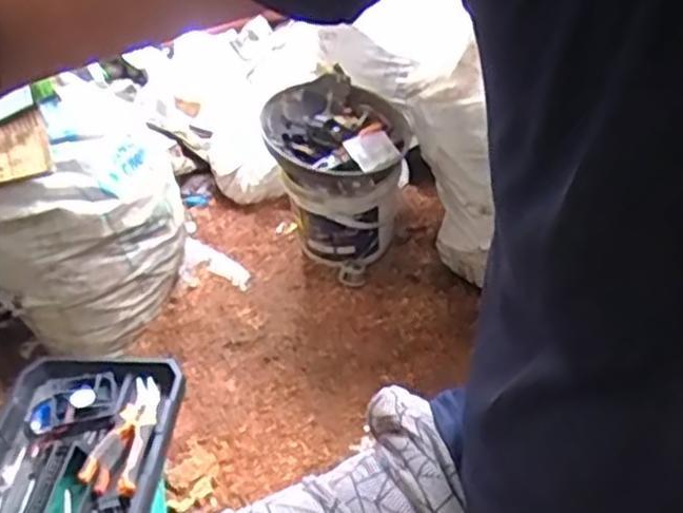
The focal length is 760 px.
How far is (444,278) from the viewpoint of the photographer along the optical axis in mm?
1311

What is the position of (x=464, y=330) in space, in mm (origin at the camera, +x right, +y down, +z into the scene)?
(196, 119, 1209)

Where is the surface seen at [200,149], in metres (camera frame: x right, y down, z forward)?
(-0.308, -0.234, 1.665)

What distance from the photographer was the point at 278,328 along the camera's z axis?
1.222m

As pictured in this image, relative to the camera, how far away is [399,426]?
0.485 meters

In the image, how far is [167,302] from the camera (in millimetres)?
1303

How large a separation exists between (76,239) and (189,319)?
24.9 cm

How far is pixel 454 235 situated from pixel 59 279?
60.2 centimetres

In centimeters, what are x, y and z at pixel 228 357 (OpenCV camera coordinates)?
(-18.1, 16.1, 121.3)

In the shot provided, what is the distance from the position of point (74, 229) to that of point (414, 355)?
0.542 metres

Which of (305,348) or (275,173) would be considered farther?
(275,173)

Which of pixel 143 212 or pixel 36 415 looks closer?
pixel 36 415

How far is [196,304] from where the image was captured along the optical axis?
4.287ft

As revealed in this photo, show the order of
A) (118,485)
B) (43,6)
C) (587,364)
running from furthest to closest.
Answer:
(118,485) > (587,364) > (43,6)

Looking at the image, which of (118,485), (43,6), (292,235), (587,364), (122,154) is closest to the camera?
(43,6)

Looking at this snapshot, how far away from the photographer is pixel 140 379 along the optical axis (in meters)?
1.057

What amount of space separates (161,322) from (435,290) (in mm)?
466

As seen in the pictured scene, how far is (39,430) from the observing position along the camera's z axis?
1.008m

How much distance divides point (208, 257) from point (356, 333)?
366 millimetres

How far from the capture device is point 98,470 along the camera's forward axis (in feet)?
3.106

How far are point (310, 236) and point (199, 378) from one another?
0.296 metres

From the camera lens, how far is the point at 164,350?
4.102ft

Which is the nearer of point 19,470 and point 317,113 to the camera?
point 19,470
